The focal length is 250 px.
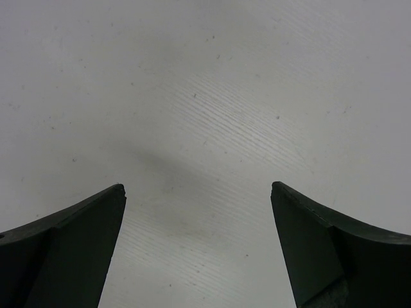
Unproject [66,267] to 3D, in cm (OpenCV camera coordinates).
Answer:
(-4.8, 3.8, 8.7)

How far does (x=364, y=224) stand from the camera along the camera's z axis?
8.4cm

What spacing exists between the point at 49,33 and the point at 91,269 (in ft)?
0.726

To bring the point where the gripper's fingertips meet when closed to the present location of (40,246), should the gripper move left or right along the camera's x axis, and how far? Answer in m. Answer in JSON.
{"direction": "left", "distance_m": 0.044}

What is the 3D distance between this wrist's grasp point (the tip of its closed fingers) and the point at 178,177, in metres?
0.104

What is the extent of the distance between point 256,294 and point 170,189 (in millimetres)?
147

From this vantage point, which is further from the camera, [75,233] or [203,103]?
[203,103]

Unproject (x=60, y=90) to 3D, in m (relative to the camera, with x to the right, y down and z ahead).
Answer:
(-0.135, -0.061, 0.232)

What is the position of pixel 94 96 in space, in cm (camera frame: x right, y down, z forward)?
(-10.5, -5.6, 23.6)

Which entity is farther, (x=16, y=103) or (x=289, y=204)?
(x=16, y=103)

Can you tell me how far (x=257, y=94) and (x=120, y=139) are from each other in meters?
0.142

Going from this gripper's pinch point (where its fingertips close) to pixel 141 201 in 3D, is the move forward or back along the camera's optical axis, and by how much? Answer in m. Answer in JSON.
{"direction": "forward", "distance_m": 0.100}

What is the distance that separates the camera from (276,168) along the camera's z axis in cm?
26.3

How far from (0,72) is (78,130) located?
0.270ft

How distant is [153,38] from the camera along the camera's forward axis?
0.780ft

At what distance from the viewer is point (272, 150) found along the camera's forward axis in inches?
10.25

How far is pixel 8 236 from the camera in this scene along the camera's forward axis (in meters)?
0.076

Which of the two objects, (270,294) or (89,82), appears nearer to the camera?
(89,82)

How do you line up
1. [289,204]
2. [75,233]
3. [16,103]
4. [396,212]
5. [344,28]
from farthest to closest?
[396,212] > [344,28] > [16,103] > [289,204] > [75,233]

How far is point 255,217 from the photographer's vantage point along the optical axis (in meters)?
0.264

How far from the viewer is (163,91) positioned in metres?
0.243

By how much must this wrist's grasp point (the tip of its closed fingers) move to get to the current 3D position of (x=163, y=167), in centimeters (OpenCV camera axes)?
(-3.7, -0.8, 9.9)

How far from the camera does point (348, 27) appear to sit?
260 millimetres

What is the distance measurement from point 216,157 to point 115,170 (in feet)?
0.326

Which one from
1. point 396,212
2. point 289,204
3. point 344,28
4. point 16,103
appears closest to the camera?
point 289,204

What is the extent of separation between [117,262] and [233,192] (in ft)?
0.444

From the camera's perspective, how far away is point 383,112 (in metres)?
0.272
